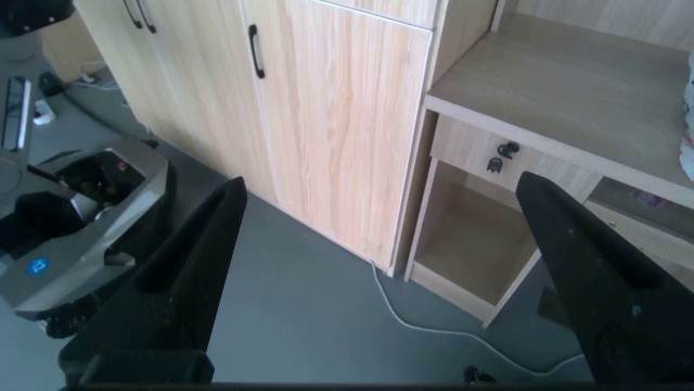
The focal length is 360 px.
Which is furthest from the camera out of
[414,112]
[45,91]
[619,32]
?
[45,91]

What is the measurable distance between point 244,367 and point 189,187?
0.706 m

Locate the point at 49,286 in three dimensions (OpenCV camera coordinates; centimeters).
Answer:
(-78.0, 21.7, 92.9)

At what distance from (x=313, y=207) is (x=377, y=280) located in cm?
30.9

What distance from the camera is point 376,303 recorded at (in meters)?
1.086

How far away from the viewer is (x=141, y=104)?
1.328 m

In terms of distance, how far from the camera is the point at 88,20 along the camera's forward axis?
44.88 inches

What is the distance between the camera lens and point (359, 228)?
40.54 inches

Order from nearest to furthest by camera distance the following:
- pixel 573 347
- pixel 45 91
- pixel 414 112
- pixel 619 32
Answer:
pixel 414 112, pixel 619 32, pixel 573 347, pixel 45 91

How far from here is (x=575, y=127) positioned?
58.3cm

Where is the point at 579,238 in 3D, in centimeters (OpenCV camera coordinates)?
(6.3, 0.9, 9.5)

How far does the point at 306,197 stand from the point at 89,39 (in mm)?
1496

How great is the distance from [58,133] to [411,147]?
160.2cm

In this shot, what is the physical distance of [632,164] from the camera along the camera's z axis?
53.0cm

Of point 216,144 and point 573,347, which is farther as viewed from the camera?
point 216,144

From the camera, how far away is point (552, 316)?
105.8 centimetres

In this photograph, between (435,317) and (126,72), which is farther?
(126,72)

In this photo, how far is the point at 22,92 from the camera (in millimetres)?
809

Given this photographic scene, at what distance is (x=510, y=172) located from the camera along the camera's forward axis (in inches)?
25.71

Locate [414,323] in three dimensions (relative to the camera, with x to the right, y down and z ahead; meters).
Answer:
(0.205, 0.356, 1.053)

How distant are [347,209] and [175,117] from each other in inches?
28.44

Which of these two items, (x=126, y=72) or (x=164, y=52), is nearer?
(x=164, y=52)

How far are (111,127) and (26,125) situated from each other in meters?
0.759
